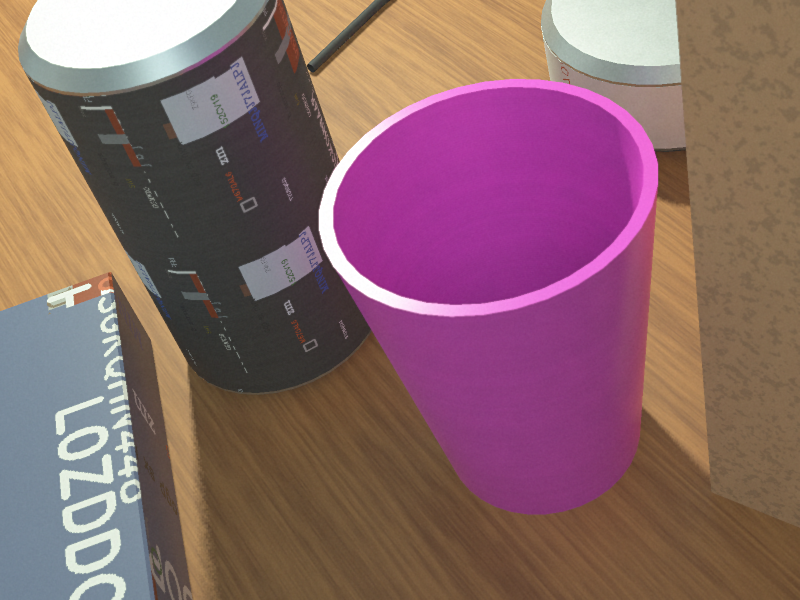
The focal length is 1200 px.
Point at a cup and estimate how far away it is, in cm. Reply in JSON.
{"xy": [499, 233], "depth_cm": 31.3}
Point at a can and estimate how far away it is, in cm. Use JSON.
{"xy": [205, 174], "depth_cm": 29.4}
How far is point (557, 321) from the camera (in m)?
0.244
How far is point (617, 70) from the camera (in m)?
0.373
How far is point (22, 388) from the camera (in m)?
0.337
